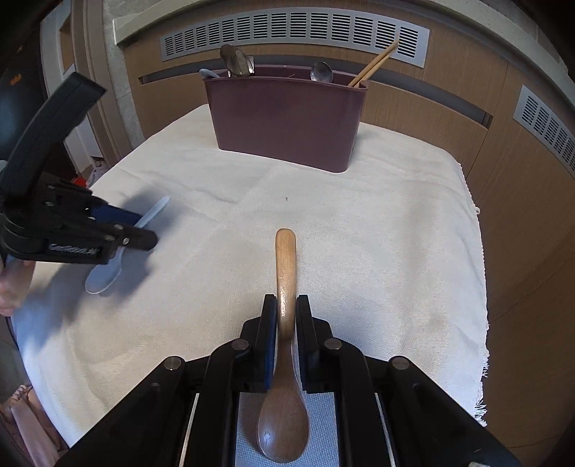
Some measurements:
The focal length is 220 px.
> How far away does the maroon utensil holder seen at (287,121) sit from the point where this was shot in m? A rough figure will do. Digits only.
0.21
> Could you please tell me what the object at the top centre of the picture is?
A maroon utensil holder
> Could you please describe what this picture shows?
A gripper's dark fingers reach towards a spoon lying on a table covered with a pale cloth, with a box of utensils behind it and another gripper at the left.
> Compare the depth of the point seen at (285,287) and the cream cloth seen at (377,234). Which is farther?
cream cloth
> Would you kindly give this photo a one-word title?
Tabletop
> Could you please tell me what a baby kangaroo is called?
A joey
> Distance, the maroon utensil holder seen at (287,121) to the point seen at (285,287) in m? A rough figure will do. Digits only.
0.18
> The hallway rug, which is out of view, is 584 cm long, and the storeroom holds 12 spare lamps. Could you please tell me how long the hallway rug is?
584 cm
